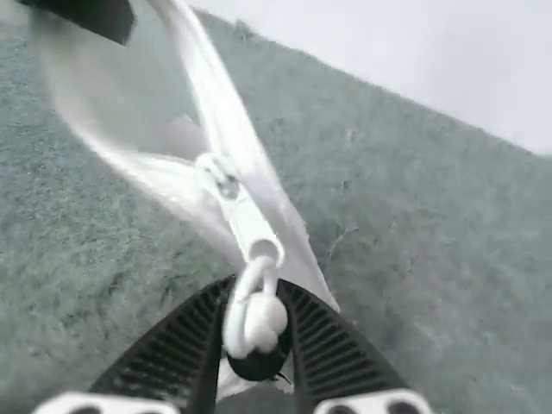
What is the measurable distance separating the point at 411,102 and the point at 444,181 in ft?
0.359

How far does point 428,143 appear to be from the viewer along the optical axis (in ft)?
1.212

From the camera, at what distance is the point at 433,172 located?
347mm

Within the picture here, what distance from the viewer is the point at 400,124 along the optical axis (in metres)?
0.384

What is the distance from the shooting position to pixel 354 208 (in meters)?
0.319

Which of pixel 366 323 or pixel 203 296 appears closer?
pixel 203 296

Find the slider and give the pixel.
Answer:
(226,181)

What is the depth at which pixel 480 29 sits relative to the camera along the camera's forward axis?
35.9 cm

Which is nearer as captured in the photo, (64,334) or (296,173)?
(64,334)

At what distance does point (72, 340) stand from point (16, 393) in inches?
1.55

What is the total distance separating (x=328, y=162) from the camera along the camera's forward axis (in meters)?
0.348

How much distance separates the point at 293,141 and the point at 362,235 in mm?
114

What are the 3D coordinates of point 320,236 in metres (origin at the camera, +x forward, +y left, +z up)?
(0.300, -0.028, -0.023)

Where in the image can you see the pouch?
[130, 103]

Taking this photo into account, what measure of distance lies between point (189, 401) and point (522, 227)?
32.0 centimetres

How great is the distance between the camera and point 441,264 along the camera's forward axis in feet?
0.953

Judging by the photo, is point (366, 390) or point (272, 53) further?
point (272, 53)

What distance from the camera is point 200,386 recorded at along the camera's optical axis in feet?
0.271

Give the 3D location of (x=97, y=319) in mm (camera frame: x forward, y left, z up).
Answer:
(252, 120, -73)
